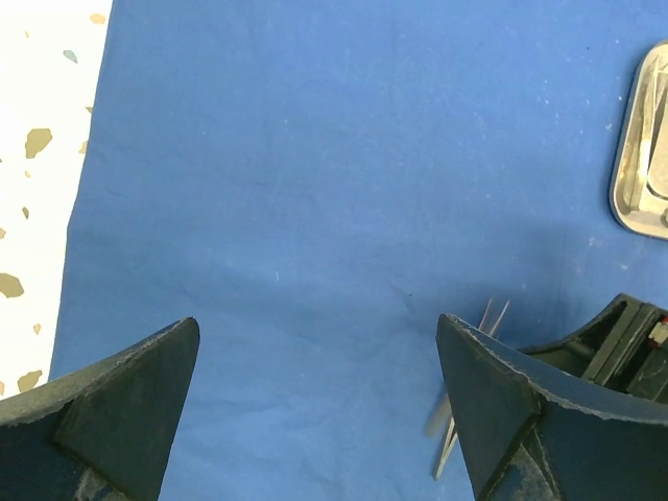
- range to pixel <190, 43>: 0.284 meters.
- farther object (pixel <135, 317> | pixel <114, 472>): Pixel <135, 317>.
- pixel <147, 168> depth value: 0.284 meters.
- pixel <9, 350> / pixel <147, 168> distance: 0.158 meters.
- camera-to-pixel <388, 277> distance: 0.314 meters.
- pixel <372, 252> depth value: 0.310 meters.
- viewer distance to pixel <9, 350>: 0.280 meters.
- Distance (pixel <135, 317>, pixel <388, 277>): 0.188 meters.
